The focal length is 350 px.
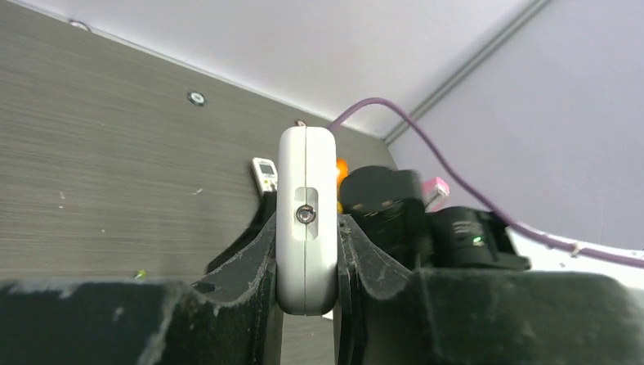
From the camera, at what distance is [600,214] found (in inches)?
29.50

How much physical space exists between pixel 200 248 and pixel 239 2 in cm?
50.5

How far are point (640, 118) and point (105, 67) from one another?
1055 mm

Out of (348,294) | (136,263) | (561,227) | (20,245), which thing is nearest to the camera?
(348,294)

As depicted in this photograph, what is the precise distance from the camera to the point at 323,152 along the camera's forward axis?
100mm

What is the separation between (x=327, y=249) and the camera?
0.096 m

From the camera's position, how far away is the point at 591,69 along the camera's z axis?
810mm

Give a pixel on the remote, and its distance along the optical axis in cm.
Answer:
[307, 218], 9.6 cm

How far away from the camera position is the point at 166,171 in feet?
1.859

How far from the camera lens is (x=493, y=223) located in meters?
0.325

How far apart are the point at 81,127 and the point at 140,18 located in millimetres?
293

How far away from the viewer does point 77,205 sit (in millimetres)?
449

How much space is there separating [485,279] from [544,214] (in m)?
0.942

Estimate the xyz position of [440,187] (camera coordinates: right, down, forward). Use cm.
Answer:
(24.1, 0.9, 72.0)

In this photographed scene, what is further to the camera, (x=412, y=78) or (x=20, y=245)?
(x=412, y=78)

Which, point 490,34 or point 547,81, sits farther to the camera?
point 490,34

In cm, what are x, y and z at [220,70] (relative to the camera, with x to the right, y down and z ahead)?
(-23.8, -26.1, 82.0)

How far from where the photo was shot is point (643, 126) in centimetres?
72.2
